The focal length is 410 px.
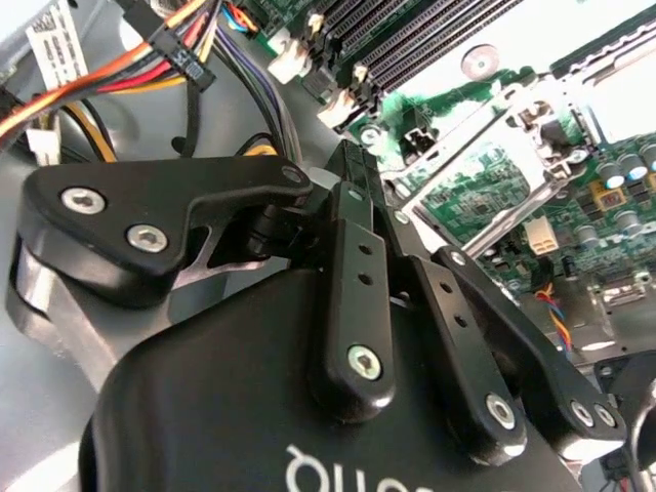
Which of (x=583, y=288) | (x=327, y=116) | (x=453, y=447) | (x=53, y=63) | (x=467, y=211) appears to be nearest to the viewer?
(x=453, y=447)

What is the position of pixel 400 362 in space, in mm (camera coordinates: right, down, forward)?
(15, 23, 81)

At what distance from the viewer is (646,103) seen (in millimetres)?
128

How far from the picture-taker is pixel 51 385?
0.484 ft

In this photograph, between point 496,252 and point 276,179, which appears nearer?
point 276,179

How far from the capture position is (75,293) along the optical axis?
0.069m

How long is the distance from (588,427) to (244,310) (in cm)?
7.9

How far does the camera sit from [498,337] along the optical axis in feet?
0.359

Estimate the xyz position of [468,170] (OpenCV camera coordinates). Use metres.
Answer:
(0.058, -0.030, 0.163)

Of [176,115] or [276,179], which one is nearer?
[276,179]

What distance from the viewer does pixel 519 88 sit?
128 millimetres

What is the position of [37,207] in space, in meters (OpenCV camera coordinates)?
(-0.047, -0.006, 0.066)

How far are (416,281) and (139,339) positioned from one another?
6.3 centimetres

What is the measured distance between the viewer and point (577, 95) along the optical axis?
0.130m

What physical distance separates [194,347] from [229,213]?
4.5 centimetres

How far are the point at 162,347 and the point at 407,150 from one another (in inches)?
4.49

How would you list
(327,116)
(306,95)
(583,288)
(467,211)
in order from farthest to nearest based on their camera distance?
(583,288) → (467,211) → (306,95) → (327,116)

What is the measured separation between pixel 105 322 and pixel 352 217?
65mm

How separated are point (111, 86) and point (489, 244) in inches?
5.61

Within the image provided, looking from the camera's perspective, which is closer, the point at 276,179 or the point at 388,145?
the point at 276,179

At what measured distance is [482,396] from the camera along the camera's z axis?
0.240ft

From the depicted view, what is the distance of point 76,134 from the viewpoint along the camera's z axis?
17.3 cm

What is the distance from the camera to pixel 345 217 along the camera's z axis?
109mm
